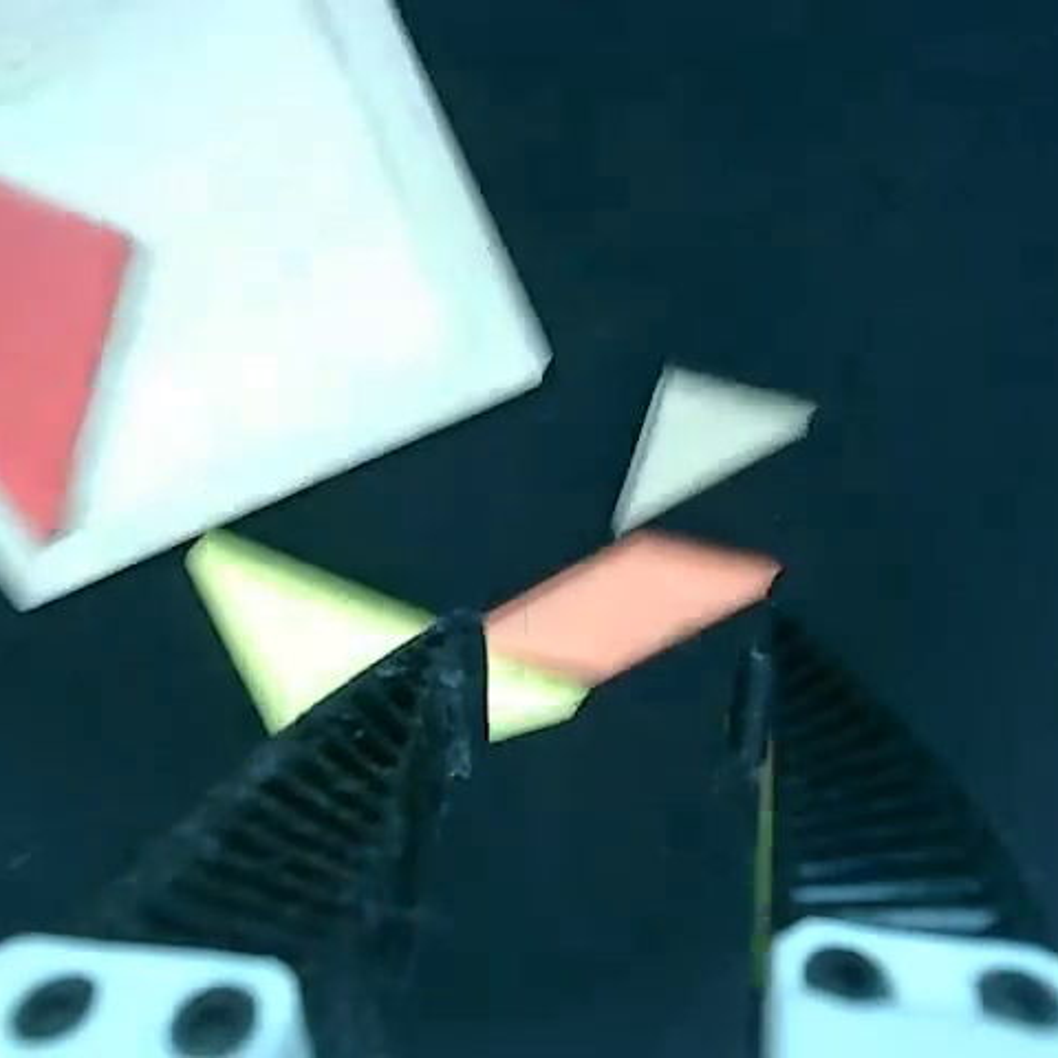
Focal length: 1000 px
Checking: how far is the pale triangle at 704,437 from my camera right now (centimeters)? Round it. 23 cm
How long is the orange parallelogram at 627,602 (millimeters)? 61 mm
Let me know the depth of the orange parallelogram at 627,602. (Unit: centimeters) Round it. 24 cm
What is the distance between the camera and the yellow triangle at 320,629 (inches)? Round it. 9 in
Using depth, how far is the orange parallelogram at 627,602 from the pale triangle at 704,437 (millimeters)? 44 mm
